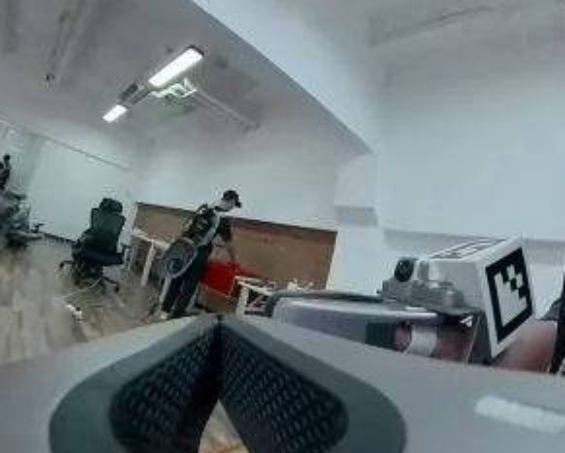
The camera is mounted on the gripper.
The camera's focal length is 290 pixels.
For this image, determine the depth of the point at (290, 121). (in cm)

I'd estimate 368.6 cm.

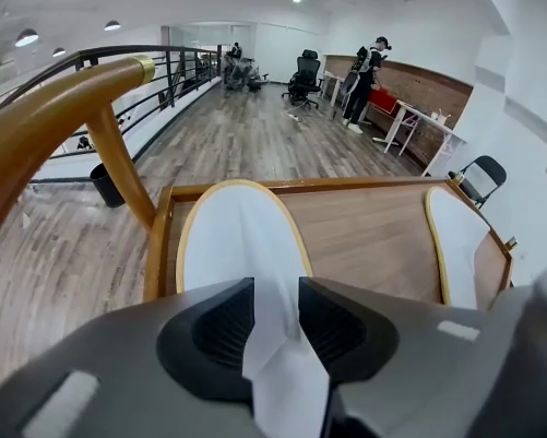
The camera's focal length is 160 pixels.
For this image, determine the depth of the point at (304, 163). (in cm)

I'd estimate 149.6 cm.

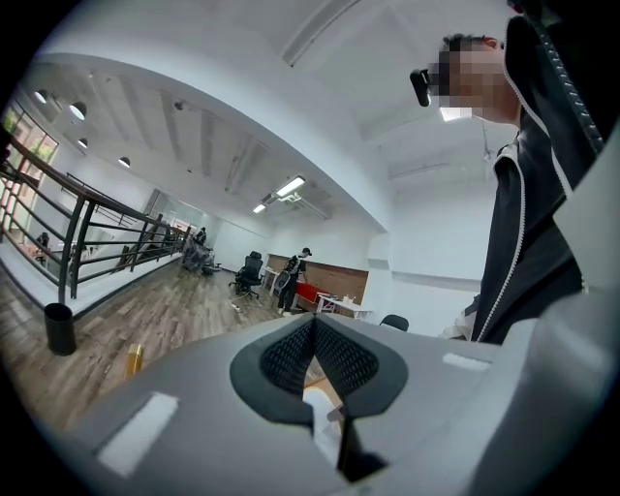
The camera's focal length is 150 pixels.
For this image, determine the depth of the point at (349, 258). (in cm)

I'd estimate 322.4 cm.

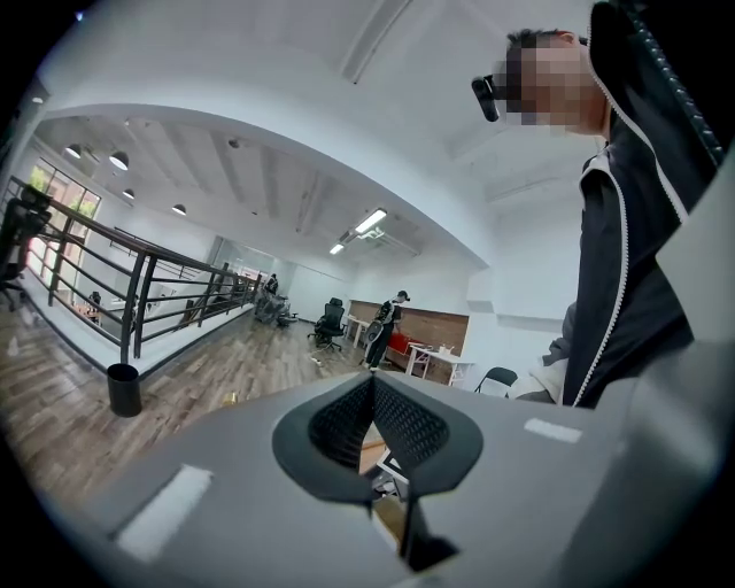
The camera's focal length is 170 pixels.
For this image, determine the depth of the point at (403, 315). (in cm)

I'd estimate 409.0 cm.

